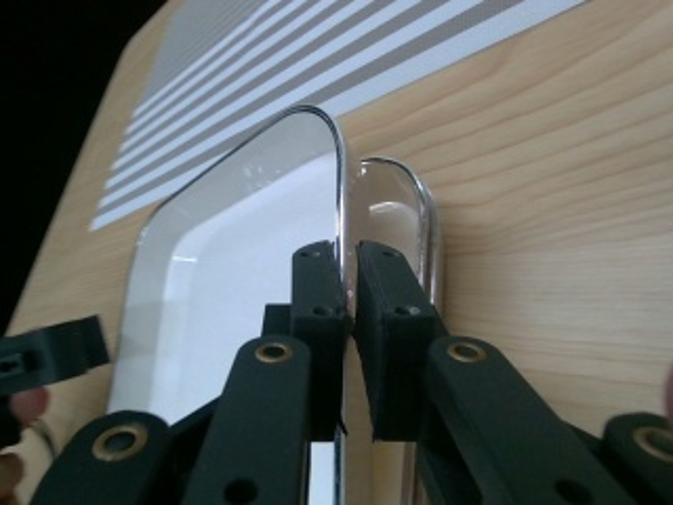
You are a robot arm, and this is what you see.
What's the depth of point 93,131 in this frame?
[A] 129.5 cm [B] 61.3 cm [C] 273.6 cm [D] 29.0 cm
[B]

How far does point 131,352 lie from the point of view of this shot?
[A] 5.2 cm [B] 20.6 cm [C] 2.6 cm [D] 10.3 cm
[B]

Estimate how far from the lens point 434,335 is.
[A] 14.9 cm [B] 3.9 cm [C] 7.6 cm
[C]

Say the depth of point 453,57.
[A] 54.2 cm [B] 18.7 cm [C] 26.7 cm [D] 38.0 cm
[B]

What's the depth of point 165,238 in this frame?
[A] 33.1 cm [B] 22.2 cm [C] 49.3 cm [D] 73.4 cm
[B]

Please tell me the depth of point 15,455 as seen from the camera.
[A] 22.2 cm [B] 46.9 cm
[A]

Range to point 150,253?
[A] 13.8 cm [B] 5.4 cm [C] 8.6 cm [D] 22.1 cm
[D]

